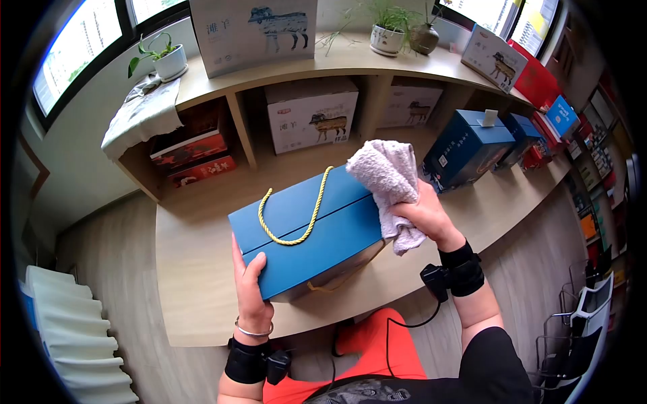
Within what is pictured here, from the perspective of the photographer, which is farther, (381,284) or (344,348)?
(344,348)

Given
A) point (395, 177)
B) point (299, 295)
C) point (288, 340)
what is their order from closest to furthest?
1. point (395, 177)
2. point (299, 295)
3. point (288, 340)

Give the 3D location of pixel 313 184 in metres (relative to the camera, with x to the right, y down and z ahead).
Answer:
(-0.022, -0.038, 0.356)

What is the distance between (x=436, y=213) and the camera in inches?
10.89

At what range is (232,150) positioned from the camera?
781 millimetres

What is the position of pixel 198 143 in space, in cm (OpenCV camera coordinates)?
(-42.5, -21.1, 57.3)

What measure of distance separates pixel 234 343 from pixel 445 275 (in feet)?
1.15

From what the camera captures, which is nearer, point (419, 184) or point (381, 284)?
point (419, 184)

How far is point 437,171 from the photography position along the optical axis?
0.73m

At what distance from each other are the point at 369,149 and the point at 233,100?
0.42 m

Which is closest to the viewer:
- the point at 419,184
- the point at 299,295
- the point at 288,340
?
the point at 419,184

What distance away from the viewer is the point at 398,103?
0.77m

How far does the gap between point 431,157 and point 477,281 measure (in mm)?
629

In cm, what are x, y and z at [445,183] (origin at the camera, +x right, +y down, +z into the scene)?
(46.9, -9.1, 70.5)

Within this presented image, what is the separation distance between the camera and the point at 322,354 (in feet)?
2.64

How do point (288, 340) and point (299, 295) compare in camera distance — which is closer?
point (299, 295)

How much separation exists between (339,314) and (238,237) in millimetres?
431

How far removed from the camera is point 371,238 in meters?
0.32

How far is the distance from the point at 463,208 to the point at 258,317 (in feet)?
2.94

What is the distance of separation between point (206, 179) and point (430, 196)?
0.81 meters

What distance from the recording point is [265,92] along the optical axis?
0.60 metres

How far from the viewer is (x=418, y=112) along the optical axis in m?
0.87

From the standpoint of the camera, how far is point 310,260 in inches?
11.99
